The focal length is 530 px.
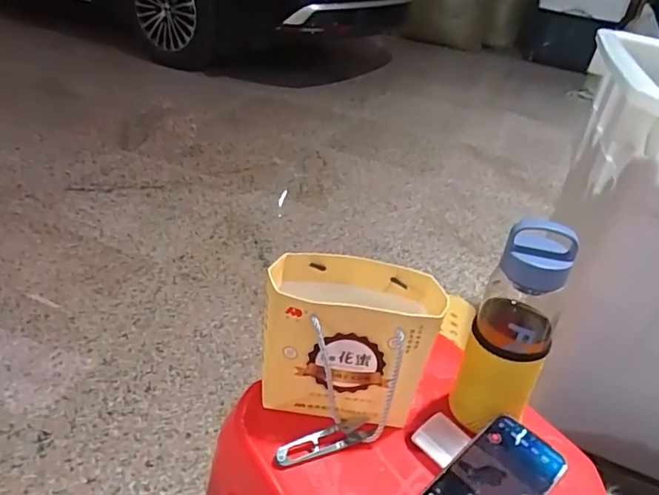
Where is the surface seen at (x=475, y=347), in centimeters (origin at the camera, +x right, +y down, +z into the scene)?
(14.8, 10.0, 53.3)

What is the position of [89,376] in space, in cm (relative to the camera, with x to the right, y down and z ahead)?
(-51.6, 27.6, 113.5)

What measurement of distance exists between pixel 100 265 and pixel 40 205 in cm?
33.0

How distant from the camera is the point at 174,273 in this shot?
4.793 feet

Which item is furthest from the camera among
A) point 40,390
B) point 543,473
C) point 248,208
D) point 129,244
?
point 248,208

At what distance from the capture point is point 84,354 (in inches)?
46.38

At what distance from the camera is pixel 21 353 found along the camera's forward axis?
115.2cm

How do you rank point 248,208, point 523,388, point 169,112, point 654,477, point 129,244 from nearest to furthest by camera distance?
1. point 523,388
2. point 654,477
3. point 129,244
4. point 248,208
5. point 169,112

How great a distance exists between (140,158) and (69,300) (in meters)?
0.812

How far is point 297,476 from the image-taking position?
19.09 inches

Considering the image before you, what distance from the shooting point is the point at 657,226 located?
687mm

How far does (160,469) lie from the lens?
3.227ft

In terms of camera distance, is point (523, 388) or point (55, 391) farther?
point (55, 391)

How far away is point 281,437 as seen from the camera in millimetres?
510

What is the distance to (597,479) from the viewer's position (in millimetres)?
534

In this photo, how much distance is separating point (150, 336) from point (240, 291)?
268 millimetres

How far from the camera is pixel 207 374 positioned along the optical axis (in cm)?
119.3

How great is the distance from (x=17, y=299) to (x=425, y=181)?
4.883 ft

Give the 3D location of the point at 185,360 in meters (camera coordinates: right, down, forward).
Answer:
(-0.330, 0.258, 1.208)

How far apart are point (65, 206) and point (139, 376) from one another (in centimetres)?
73.8

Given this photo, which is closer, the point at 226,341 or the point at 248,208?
the point at 226,341

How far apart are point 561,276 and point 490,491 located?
0.199 m

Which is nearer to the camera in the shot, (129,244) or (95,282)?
(95,282)
